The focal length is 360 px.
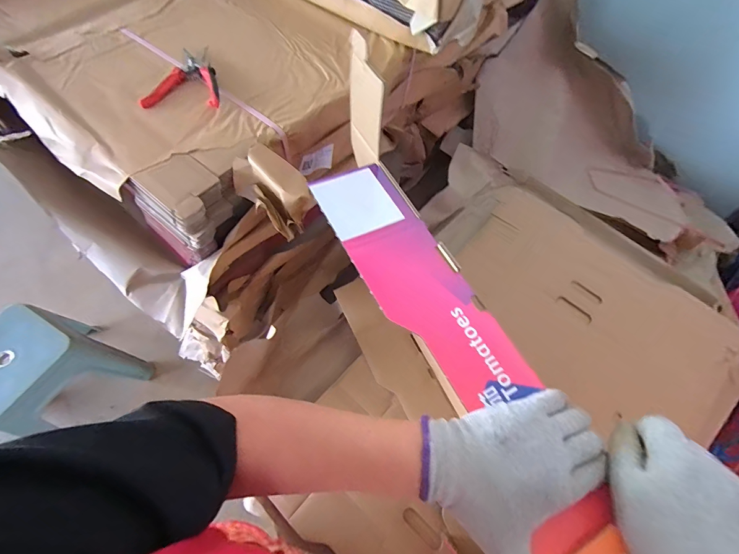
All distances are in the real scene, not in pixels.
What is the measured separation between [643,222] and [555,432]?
1019mm

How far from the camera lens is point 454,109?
103.8 centimetres

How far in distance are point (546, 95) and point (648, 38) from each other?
785 millimetres

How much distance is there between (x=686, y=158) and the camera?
146.4cm

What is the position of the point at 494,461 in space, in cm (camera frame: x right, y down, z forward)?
(9.0, 13.3, 25.8)

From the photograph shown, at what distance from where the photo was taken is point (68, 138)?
0.55m

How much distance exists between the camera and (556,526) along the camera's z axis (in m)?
0.28

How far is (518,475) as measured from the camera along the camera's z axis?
0.25 metres

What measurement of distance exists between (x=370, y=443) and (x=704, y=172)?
1.84m

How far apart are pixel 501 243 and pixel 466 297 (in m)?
0.44

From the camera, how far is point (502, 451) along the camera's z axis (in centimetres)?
26.2

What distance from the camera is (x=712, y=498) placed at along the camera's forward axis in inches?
9.04

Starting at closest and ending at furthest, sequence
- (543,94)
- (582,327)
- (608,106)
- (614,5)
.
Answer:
1. (582,327)
2. (543,94)
3. (608,106)
4. (614,5)

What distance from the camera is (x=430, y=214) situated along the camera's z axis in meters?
0.84

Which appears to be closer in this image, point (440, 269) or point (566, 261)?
point (440, 269)

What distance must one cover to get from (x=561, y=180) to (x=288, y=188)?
917 millimetres

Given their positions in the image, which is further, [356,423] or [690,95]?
[690,95]

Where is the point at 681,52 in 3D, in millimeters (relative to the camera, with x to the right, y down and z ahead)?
(1147, -827, 1318)

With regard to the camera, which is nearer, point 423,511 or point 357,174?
point 357,174

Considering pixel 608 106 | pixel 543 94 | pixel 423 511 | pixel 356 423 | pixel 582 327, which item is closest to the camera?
pixel 356 423

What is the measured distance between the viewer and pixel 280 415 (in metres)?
0.28

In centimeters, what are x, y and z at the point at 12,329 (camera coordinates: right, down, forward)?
(-92.7, 13.7, 93.0)

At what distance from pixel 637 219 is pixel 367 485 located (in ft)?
3.69
